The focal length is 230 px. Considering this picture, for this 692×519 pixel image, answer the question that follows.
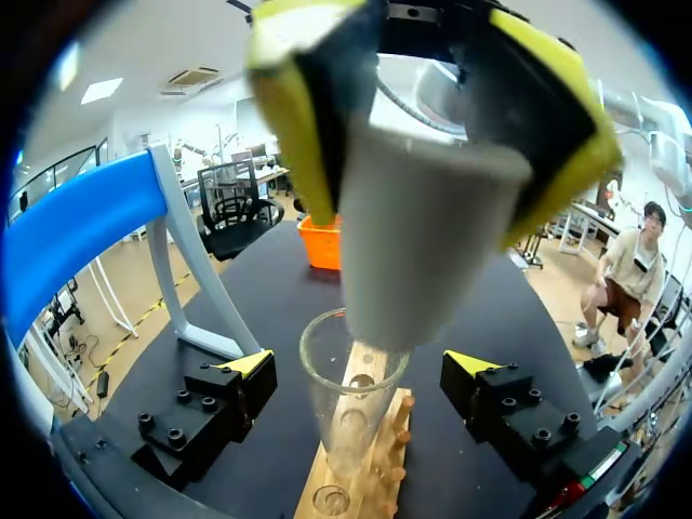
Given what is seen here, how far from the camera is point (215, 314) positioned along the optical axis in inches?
12.94

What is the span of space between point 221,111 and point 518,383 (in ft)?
21.84

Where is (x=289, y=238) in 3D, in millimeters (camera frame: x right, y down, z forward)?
(-178, -85, 583)

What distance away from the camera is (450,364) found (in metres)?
0.10

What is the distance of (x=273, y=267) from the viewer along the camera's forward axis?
0.46 meters

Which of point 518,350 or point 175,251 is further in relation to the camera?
point 175,251

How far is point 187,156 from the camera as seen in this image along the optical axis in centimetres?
189.4

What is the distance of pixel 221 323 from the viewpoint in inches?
12.30

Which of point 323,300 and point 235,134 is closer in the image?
point 323,300

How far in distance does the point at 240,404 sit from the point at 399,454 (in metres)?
0.17

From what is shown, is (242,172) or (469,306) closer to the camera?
(469,306)

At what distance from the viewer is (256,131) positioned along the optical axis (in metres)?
4.56

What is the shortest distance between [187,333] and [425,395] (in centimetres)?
33.9

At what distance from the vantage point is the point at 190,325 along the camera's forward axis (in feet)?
0.92

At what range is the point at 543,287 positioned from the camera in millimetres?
1722

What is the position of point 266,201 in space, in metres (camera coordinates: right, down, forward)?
(-0.638, -0.487, 1.483)

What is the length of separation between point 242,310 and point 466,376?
349mm

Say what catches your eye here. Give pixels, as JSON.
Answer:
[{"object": "test tube", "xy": [348, 401]}, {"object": "pale grey stopper", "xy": [434, 238]}]
